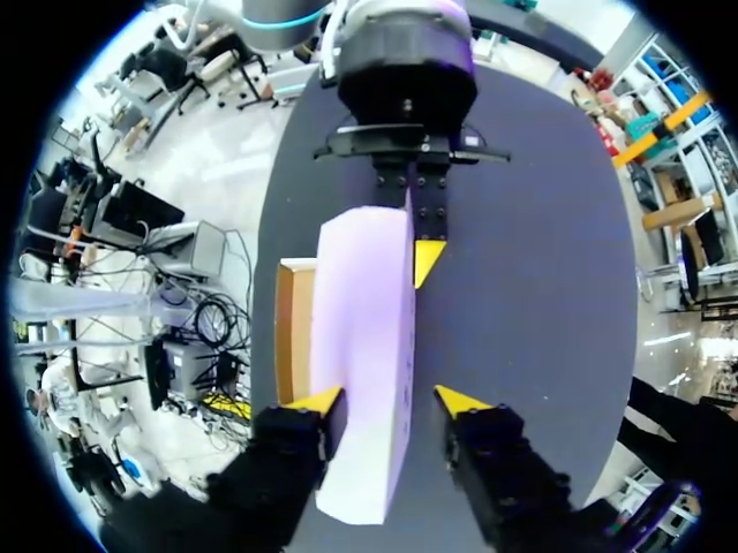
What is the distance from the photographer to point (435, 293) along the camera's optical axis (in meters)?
0.289

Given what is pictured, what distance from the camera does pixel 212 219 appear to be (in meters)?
1.065

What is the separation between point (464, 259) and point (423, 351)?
125mm

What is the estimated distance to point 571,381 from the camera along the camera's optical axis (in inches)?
10.99

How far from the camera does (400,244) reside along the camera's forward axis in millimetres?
123

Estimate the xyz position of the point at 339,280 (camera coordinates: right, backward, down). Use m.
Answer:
(-0.025, -0.130, -0.008)

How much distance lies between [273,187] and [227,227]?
1.040 meters

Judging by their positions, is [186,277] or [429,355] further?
[186,277]

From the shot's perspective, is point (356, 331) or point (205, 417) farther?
point (205, 417)

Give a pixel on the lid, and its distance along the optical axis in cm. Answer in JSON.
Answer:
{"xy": [363, 333], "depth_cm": 12.7}

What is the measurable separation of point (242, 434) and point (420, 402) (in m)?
1.246

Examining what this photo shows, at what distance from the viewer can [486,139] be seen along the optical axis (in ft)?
1.010

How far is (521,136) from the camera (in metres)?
0.311

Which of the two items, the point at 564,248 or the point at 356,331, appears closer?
the point at 356,331

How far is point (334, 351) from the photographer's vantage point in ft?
0.430

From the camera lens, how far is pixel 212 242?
2.833 feet

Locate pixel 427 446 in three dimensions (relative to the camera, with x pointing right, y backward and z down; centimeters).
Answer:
(5.5, -27.3, 20.0)

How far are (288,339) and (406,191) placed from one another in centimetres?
22.2
